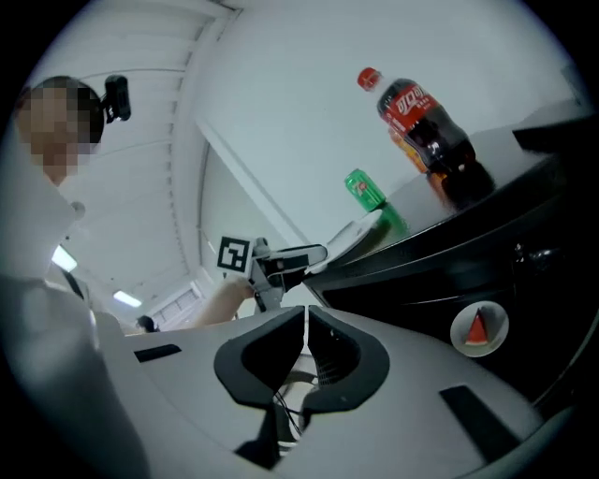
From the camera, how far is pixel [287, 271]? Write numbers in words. twenty-four centimetres
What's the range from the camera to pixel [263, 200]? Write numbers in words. seventy-four centimetres
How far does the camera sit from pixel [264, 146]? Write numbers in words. sixty-one centimetres
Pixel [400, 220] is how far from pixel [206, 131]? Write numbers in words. one hundred thirty-five centimetres
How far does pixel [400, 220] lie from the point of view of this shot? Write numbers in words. fourteen centimetres
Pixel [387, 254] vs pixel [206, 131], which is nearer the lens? pixel [387, 254]
